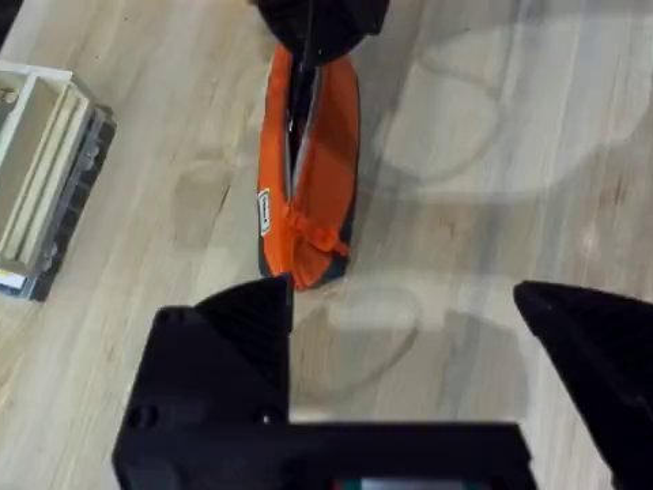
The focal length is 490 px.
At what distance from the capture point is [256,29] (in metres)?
0.520

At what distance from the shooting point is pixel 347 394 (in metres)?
0.414

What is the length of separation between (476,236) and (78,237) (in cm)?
37.6

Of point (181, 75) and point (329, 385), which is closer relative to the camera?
point (329, 385)

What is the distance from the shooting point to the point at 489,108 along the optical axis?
0.473 m

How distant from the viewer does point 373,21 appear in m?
0.291

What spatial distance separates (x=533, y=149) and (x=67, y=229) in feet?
1.451

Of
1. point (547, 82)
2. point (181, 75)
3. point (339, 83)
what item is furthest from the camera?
point (181, 75)

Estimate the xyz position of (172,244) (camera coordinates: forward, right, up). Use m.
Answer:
(0.462, -0.147, 0.001)

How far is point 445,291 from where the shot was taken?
0.431 metres

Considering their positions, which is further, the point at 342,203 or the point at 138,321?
the point at 138,321

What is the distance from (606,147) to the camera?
17.87 inches

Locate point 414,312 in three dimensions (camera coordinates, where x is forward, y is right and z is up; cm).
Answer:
(42.8, 7.4, -5.8)

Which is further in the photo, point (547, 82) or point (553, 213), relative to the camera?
point (547, 82)

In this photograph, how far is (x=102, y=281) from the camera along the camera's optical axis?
458 millimetres

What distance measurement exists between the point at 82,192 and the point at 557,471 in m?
0.479

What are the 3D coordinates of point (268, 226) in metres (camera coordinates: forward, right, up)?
(0.391, -0.046, 0.014)

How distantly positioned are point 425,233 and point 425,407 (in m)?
0.148

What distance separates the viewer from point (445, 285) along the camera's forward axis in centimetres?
43.2

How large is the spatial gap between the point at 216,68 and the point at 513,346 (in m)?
0.388

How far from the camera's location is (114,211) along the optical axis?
47.7cm

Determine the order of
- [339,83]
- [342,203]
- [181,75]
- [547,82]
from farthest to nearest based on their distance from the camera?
[181,75]
[547,82]
[339,83]
[342,203]

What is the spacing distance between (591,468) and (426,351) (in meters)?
0.145
